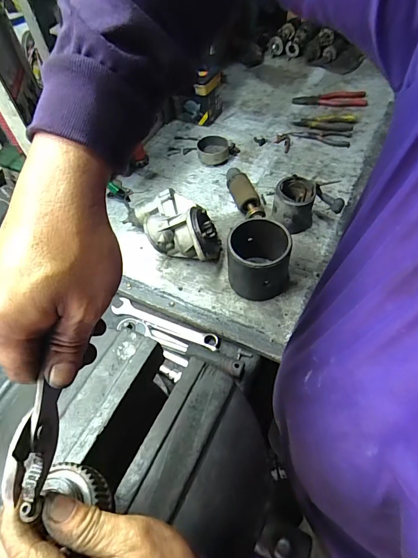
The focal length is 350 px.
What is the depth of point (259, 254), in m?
0.592
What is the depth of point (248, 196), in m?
0.749
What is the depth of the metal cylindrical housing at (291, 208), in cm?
72.6
